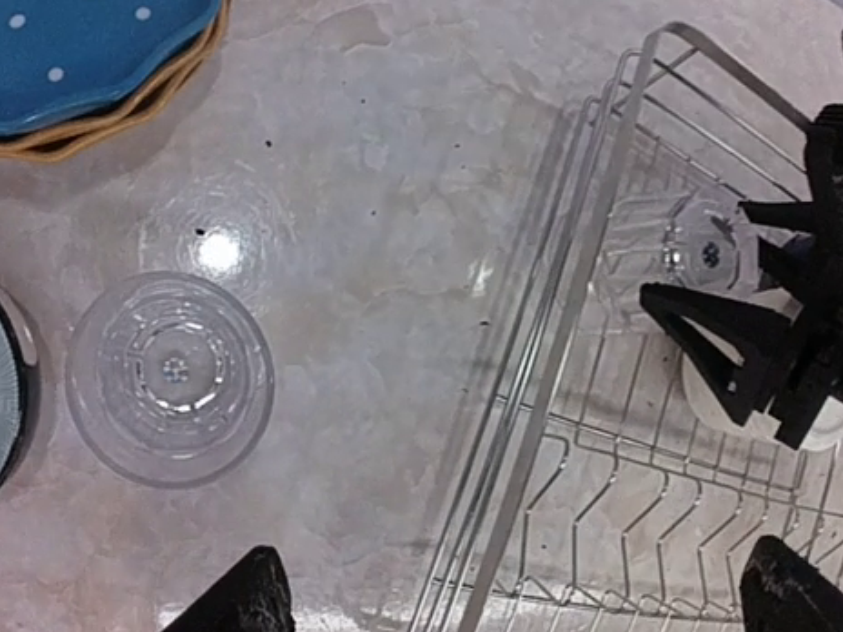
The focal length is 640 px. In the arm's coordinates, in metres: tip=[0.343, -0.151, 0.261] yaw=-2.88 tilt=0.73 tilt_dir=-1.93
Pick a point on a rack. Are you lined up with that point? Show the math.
Rack: at (607, 518)
Where the gripper would land if lowered straight down: (288, 414)
Offset right in the picture ~ 0.199 m
Offset up in the picture ~ -0.084 m
Picture right, in the arm's axes = (cos(yaw), sin(yaw)) = (cos(-2.88), sin(-2.88)) = (-0.966, -0.259)
Picture up, in the arm's axes = (-sin(yaw), cos(yaw)) = (0.259, -0.966)
Move = offset right * picture right + offset up * picture up = 0.199 * (-0.966, -0.259) + (-0.084) * (0.259, -0.966) = (-0.214, 0.030) m
New position = tip + move = (0.343, -0.151) + (-0.214, 0.030) = (0.129, -0.121) m
Length of the move = sqrt((-0.214)**2 + 0.030**2) = 0.216 m
Lined up (within 0.02 m)? 0.216 >= 0.02, so no
